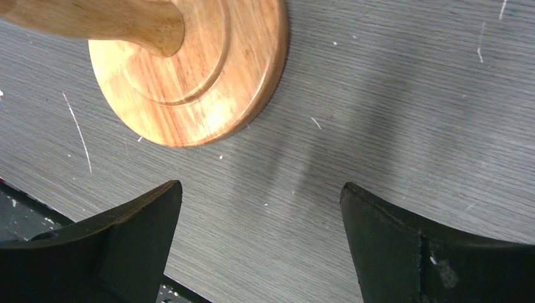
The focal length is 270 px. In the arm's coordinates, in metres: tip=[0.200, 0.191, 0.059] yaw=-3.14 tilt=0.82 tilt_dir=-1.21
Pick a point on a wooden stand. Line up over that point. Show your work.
Wooden stand: pixel (188, 55)
Going straight down, the gripper lands at: (283, 172)
Gap right in the picture ~ -0.055 m
Gap up in the picture ~ 0.078 m
Picture right, in the arm's axes = (cos(yaw), sin(yaw)) = (cos(-3.14), sin(-3.14)) = (-1.000, -0.002)
Picture up, in the arm's axes = (-sin(yaw), cos(yaw)) = (0.002, -1.000)
Move = gap right * picture right + gap up * picture up = -0.055 * (-1.000, -0.002) + 0.078 * (0.002, -1.000) = (0.055, -0.078) m
New position = tip + move = (0.200, 0.191) + (0.055, -0.078) = (0.255, 0.113) m
Length of the move = sqrt(0.055**2 + (-0.078)**2) = 0.095 m
Lined up already (within 0.02 m)? 0.095 >= 0.02, so no
